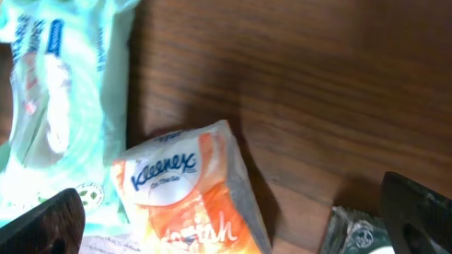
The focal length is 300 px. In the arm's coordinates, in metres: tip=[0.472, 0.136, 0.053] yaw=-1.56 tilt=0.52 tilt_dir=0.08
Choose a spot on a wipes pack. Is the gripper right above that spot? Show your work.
Wipes pack: at (63, 22)
Going straight down, the gripper lands at: (224, 188)
Error right in the picture: about -0.070 m
Error up in the picture: about 0.070 m
Picture right, in the arm's axes = (cos(yaw), sin(yaw)) = (cos(-1.56), sin(-1.56)) = (0.011, -1.000)
Picture up, in the arm's axes = (-sin(yaw), cos(yaw)) = (1.000, 0.011)
Move = error right * picture right + error up * picture up = -0.070 * (0.011, -1.000) + 0.070 * (1.000, 0.011) = (0.069, 0.071) m
Goal = tip + move = (0.472, 0.136) + (0.069, 0.071) = (0.541, 0.207) m
Length of the move = sqrt(0.069^2 + 0.071^2) = 0.099 m
Lined up (within 0.02 m)? 0.099 >= 0.02, so no
